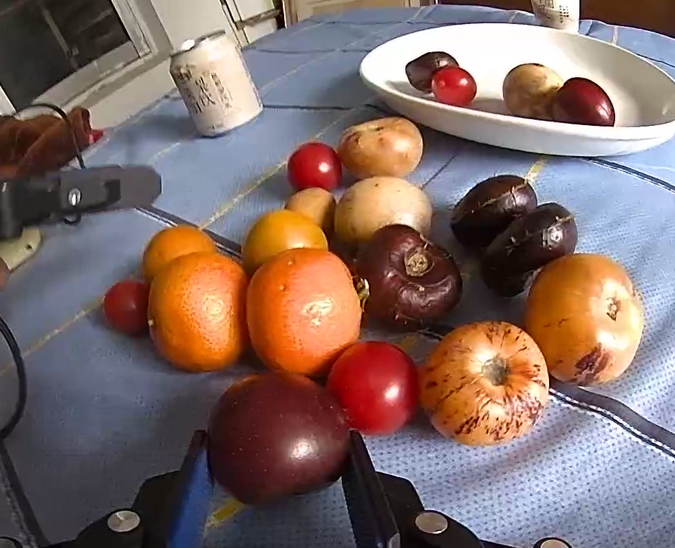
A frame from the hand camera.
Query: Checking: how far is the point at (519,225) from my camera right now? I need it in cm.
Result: 14.4cm
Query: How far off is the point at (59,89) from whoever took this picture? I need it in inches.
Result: 42.9in
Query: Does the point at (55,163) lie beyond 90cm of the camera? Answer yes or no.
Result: No
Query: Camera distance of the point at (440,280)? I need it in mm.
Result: 155mm
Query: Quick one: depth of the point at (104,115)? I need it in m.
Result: 1.165m
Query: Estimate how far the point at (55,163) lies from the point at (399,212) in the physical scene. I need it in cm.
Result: 77.0cm
